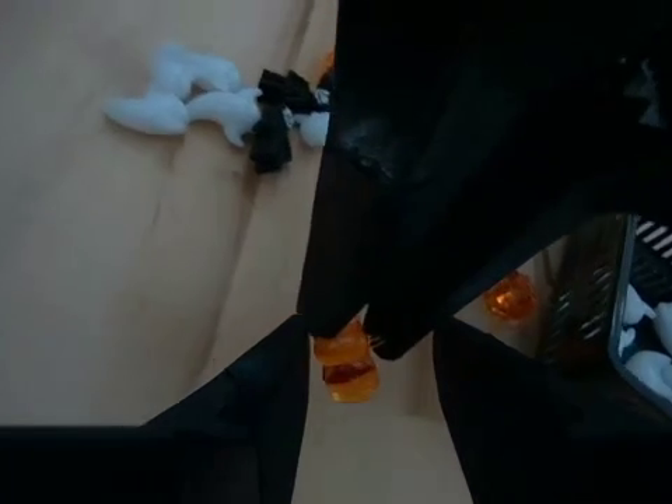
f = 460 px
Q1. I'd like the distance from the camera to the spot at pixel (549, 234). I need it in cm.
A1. roughly 10.6 cm

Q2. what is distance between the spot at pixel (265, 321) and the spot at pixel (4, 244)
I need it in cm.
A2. roughly 8.3 cm

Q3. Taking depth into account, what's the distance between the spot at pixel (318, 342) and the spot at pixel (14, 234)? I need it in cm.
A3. roughly 10.4 cm

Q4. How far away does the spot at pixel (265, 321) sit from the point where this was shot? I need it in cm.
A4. roughly 15.7 cm

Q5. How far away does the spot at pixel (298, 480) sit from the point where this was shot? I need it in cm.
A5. roughly 13.7 cm

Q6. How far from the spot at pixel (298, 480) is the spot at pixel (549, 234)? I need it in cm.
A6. roughly 9.9 cm

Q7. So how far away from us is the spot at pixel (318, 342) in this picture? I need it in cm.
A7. roughly 10.2 cm

